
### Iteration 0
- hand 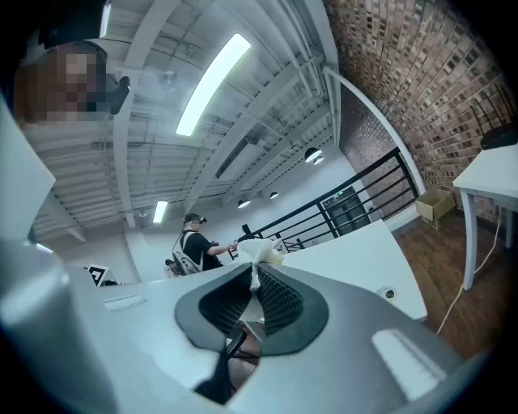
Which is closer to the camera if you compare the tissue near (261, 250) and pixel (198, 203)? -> The tissue near (261, 250).
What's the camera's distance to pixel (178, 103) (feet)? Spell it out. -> Four feet.
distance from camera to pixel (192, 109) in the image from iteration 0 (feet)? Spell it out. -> Three feet.

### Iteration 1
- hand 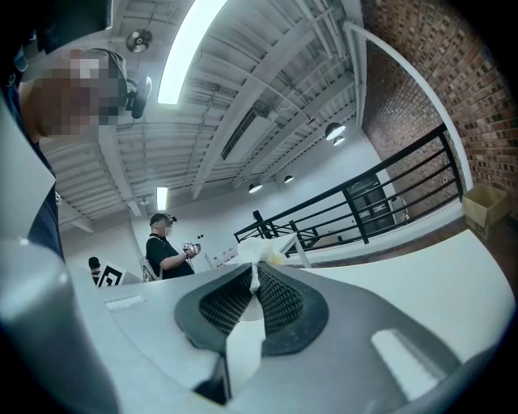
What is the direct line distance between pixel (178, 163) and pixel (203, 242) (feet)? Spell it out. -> Nine feet.
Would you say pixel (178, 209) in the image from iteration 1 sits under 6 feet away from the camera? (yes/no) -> No.
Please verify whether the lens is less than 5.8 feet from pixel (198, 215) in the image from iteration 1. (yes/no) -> No.
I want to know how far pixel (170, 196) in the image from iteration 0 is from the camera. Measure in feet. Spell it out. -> Ten feet.
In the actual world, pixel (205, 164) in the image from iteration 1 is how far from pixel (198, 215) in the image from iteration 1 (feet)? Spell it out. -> Seven feet.
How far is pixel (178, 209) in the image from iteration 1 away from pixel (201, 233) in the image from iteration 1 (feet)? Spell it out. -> Four feet.
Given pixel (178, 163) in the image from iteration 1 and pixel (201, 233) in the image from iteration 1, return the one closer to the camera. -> Pixel (178, 163) in the image from iteration 1.
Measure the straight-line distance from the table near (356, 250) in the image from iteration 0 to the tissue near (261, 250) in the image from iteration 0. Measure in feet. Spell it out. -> Two feet.
